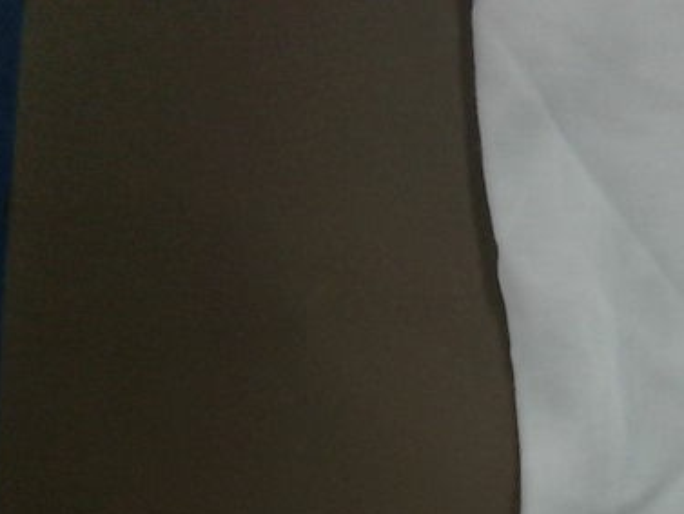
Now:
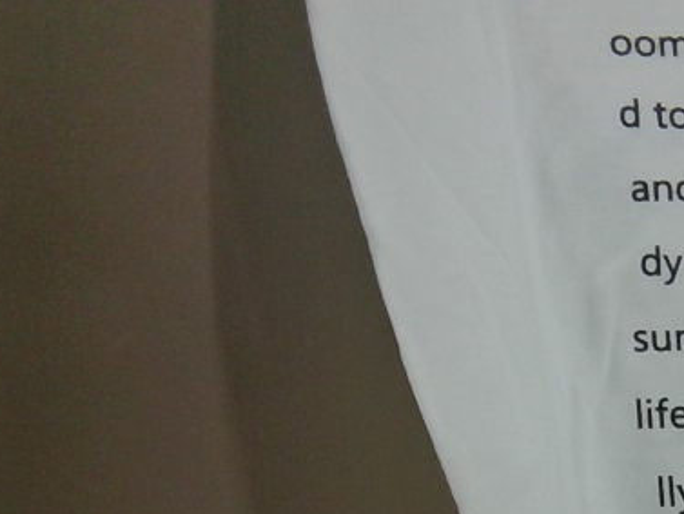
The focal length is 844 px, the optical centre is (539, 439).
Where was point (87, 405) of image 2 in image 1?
[281, 380]
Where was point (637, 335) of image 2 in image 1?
out of view
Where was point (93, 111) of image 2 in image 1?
out of view
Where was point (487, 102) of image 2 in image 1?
out of view
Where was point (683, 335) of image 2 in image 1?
out of view
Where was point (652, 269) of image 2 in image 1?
out of view
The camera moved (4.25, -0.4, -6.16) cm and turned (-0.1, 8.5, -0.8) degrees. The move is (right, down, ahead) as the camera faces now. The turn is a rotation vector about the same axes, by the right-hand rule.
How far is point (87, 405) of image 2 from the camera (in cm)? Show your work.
Match in image 1: (281, 380)
Lens distortion: small
With the camera's turn undone = (281, 380) rotated by (0.1, -8.5, 0.8) degrees = (137, 370)
Parallax in x = 137 - 87 = 50 px
Pixels from centre = 137 - 539 = -402 px
Depth = (focal length · move right - pixels from centre · move ahead) / parallax = (844 · 4.25 - (-402) · (-6.16)) / 50 = (3587 - 2476.32) / 50 = 1110.68 / 50 = 22.2 cm
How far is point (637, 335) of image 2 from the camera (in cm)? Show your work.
Match in image 1: out of view, so can't triangulate
Depth by eye ≈ 24.3 cm
